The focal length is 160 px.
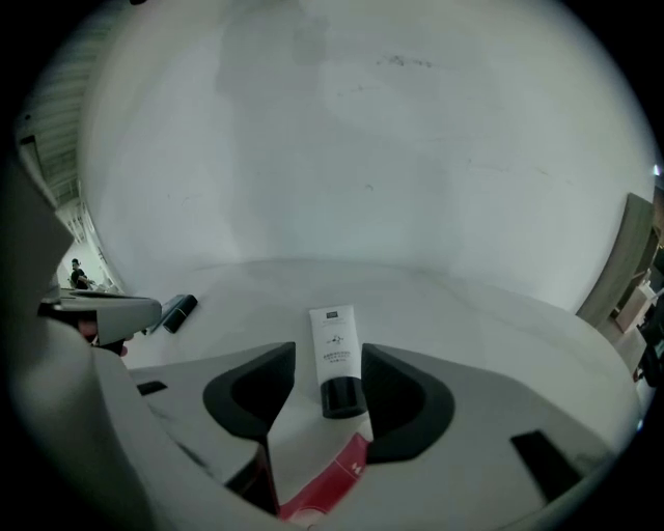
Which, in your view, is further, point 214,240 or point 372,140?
point 214,240

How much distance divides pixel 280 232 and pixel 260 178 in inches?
4.01

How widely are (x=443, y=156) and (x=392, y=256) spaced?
6.74 inches

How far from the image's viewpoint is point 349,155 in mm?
192

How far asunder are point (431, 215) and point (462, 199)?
0.178 feet

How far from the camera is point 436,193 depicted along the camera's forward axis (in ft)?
0.619

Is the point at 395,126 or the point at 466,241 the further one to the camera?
the point at 466,241

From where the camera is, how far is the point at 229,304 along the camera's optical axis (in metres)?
0.221

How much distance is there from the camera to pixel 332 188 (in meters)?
0.222

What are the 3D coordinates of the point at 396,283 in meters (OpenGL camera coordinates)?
(0.094, -0.027, -0.215)

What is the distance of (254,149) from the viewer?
0.208 meters

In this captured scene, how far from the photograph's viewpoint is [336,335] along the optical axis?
139mm

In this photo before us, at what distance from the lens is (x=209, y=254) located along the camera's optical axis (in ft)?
1.144

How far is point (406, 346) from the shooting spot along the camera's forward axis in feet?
0.444

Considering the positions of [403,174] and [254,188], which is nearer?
[403,174]

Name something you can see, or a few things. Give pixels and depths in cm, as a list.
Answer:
- tube (333,342): 13.1 cm

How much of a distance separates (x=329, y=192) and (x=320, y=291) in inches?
5.93

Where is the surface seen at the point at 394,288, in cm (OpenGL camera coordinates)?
(8.7, -3.3, -20.6)
